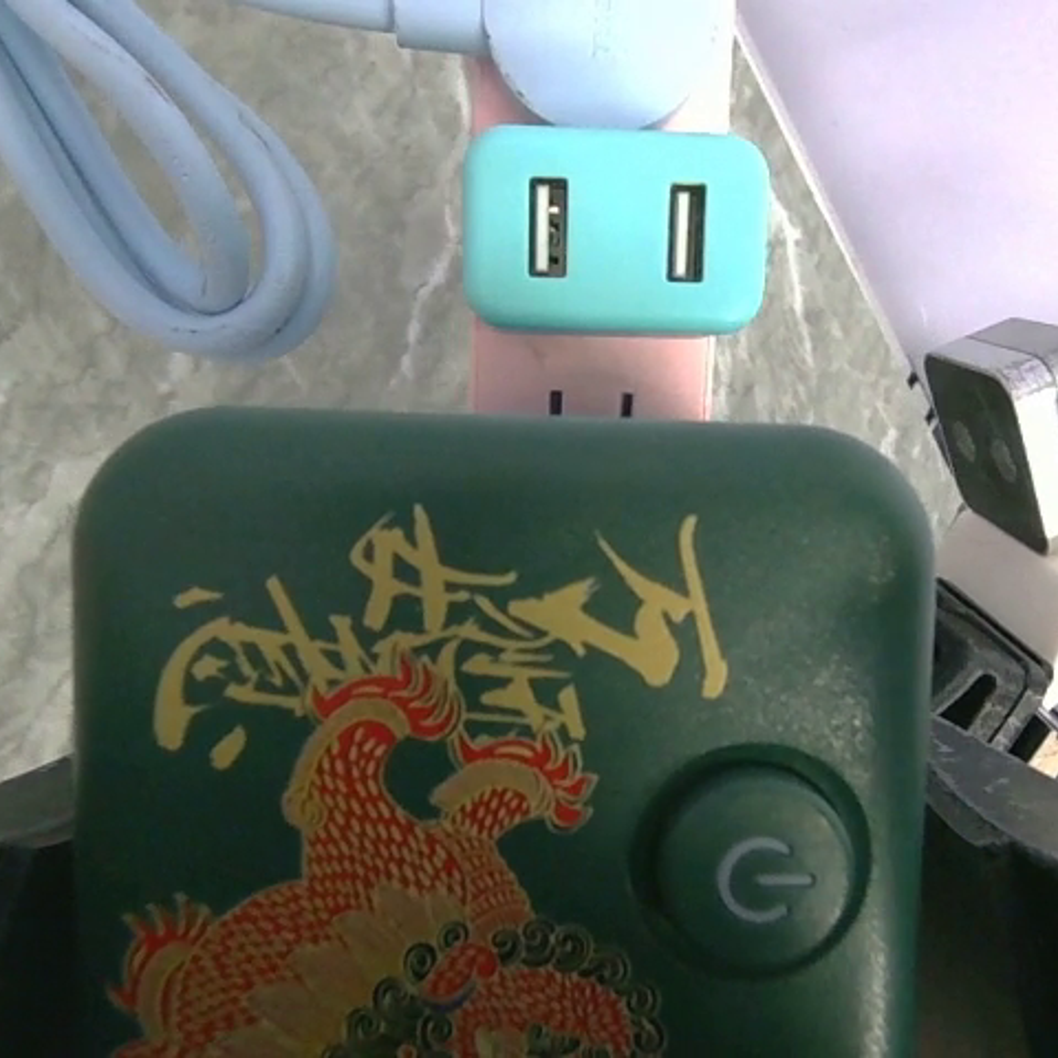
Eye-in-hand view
- Which should you avoid if you want the smaller object, the power button at (754,858) or the teal USB adaptor?
- the teal USB adaptor
- If fog creeps into the image from the bottom edge, which of the power button at (754,858) or the teal USB adaptor is swallowed first?
- the power button
- If the two were slid sideways, each keeping its distance from the camera, until they overlapped in the picture, which of the power button at (754,858) or the teal USB adaptor would be on top?
- the power button
- If the power button at (754,858) were shoved to the right across the picture, would it head toward the edge or the middle?
- the edge
